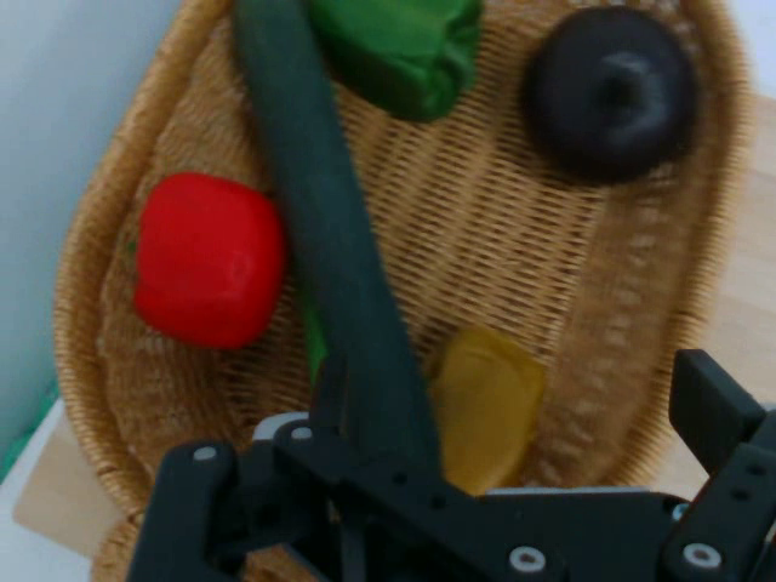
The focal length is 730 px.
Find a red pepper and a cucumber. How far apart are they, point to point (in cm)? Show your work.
Red pepper: at (205, 261), depth ≈ 31.2 cm
Cucumber: at (309, 181), depth ≈ 31.2 cm
Offset in the image plane ≈ 5.6 cm
Depth offset = 31.2 − 31.2 = 0.0 cm
Total distance = √(offset in the image plane² + depth offset²) = √(5.6² + 0.0²) = 5.6 cm
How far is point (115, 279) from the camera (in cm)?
33.3
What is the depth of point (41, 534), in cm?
34.8
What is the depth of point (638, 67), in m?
0.32
